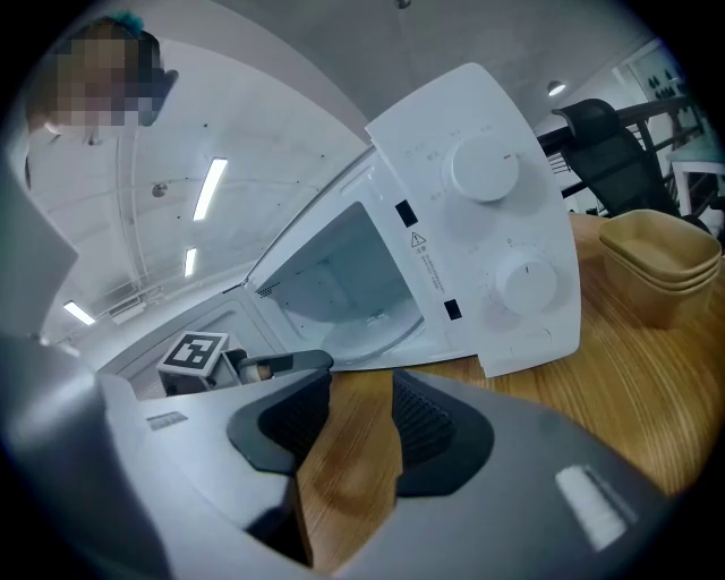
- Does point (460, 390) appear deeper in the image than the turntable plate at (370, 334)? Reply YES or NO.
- NO
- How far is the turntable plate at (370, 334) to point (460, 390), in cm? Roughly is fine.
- 23 centimetres
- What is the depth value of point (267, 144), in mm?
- 2185 millimetres
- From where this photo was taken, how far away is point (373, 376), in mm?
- 256 millimetres
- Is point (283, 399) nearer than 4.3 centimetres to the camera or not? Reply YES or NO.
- NO
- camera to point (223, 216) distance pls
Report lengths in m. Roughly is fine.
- 3.04 metres
